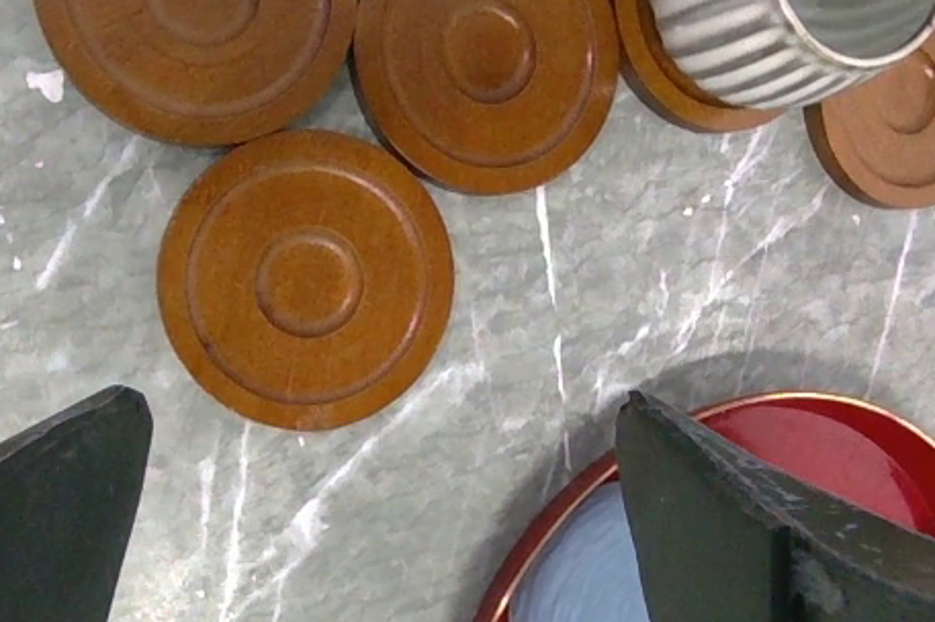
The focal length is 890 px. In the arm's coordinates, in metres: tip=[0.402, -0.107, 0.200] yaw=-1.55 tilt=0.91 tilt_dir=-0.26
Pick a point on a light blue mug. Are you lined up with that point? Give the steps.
Light blue mug: at (580, 620)
Where the gripper would land if it went straight down: (233, 337)
Offset right in the picture ≈ 0.117 m
Offset up in the picture ≈ -0.101 m
Picture right, in the arm's axes = (cos(yaw), sin(yaw)) = (cos(-1.55), sin(-1.55)) = (0.021, -1.000)
Picture up, in the arm's axes = (-sin(yaw), cos(yaw)) = (1.000, 0.021)
Move = offset right × picture right + offset up × picture up = 0.117 × (0.021, -1.000) + (-0.101) × (1.000, 0.021) = (-0.099, -0.119) m
Target = tip + move = (0.402, -0.107) + (-0.099, -0.119) = (0.303, -0.226) m
Distance to move = √((-0.099)² + (-0.119)²) = 0.155 m
Lined up (within 0.02 m)? 0.155 ≥ 0.02, so no
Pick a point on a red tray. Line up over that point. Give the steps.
Red tray: at (839, 442)
Where the gripper would land if it went straight down: (233, 337)
Offset right in the picture ≈ 0.280 m
Offset up in the picture ≈ -0.055 m
Picture right, in the arm's axes = (cos(yaw), sin(yaw)) = (cos(-1.55), sin(-1.55)) = (0.021, -1.000)
Picture up, in the arm's axes = (-sin(yaw), cos(yaw)) = (1.000, 0.021)
Move = offset right × picture right + offset up × picture up = 0.280 × (0.021, -1.000) + (-0.055) × (1.000, 0.021) = (-0.049, -0.281) m
Target = tip + move = (0.402, -0.107) + (-0.049, -0.281) = (0.353, -0.388) m
Distance to move = √((-0.049)² + (-0.281)²) = 0.285 m
Lined up already (within 0.02 m)? 0.285 ≥ 0.02, so no
